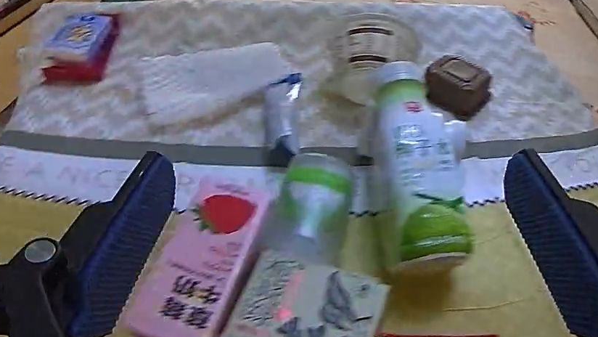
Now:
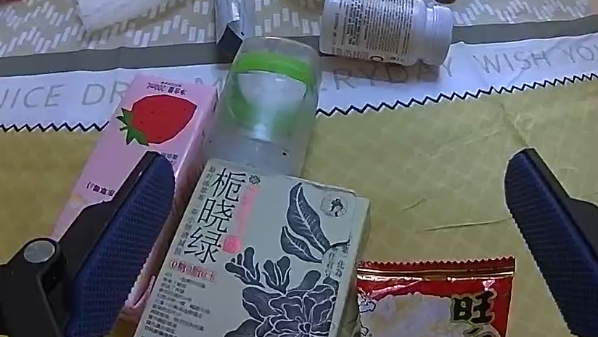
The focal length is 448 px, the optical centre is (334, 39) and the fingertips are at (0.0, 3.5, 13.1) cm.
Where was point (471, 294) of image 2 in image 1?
out of view
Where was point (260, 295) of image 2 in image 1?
out of view
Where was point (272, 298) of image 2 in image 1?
out of view
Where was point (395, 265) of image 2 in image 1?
[405, 336]
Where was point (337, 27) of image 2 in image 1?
[371, 143]
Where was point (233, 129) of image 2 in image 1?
[284, 227]
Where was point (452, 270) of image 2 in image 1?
out of view
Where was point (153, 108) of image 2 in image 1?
[221, 205]
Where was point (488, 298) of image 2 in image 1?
out of view
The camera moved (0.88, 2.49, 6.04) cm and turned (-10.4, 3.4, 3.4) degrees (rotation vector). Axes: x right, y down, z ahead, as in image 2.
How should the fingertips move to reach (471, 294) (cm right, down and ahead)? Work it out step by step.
Match in image 1: out of view, so can't triangulate
Estimated depth ≈ 15.9 cm
Right of the camera ≈ 5.7 cm
Down from the camera ≈ 10.7 cm
Offset = (right, down, depth) - fingertips = (5.7, 10.7, 15.9) - (0.0, 3.5, 13.1) = (5.7, 7.2, 2.8) cm
Between the fingers? no
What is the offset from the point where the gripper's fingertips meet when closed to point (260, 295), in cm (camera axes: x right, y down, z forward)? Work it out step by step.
Match in image 1: out of view, so can't triangulate
Estimated depth ≈ 14.7 cm
Right of the camera ≈ -2.8 cm
Down from the camera ≈ 9.6 cm
Offset = (right, down, depth) - fingertips = (-2.8, 9.6, 14.7) - (0.0, 3.5, 13.1) = (-2.8, 6.1, 1.6) cm
Between the fingers? no
